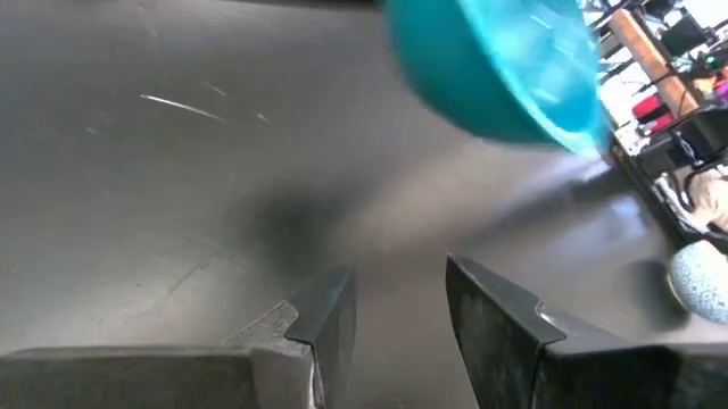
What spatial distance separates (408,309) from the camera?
0.806 ft

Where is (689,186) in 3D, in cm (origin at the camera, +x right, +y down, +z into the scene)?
(44.0, -2.8, 49.7)

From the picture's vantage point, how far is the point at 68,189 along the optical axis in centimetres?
18.1

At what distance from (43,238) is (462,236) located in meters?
0.263

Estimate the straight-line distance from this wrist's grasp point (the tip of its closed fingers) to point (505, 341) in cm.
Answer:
4.4

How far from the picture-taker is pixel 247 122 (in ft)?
0.820

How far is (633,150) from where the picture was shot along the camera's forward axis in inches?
20.32

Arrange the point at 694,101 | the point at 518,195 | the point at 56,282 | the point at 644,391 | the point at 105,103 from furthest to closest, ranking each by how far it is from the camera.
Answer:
the point at 694,101 > the point at 518,195 > the point at 105,103 > the point at 56,282 > the point at 644,391

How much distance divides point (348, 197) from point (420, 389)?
0.437ft

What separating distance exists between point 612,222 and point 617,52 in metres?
1.014

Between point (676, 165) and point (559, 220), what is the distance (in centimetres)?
23.2

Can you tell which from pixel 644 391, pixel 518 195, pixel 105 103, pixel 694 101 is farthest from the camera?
pixel 694 101

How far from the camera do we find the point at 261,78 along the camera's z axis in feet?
0.898

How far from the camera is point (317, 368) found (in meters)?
0.061

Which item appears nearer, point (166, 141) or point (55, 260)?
point (55, 260)

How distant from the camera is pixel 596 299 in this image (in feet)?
1.153

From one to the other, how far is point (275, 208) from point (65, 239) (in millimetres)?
105

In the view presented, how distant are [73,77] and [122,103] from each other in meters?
0.027

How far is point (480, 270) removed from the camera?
0.093 meters

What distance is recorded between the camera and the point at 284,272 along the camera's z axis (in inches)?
8.49

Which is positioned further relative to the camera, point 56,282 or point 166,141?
point 166,141

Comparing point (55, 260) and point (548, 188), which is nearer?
point (55, 260)

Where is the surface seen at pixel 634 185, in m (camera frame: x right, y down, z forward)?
(0.380, -0.031, 0.519)

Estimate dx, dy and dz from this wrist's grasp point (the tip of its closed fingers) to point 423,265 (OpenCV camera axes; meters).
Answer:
(0.031, 0.023, 0.159)

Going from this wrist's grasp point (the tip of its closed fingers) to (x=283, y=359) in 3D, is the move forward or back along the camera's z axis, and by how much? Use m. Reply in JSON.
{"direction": "back", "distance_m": 0.064}

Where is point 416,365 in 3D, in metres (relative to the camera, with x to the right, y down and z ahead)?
(0.031, 0.099, 0.230)

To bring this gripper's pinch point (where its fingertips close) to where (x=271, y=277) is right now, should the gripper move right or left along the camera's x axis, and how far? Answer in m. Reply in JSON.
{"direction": "left", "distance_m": 0.065}
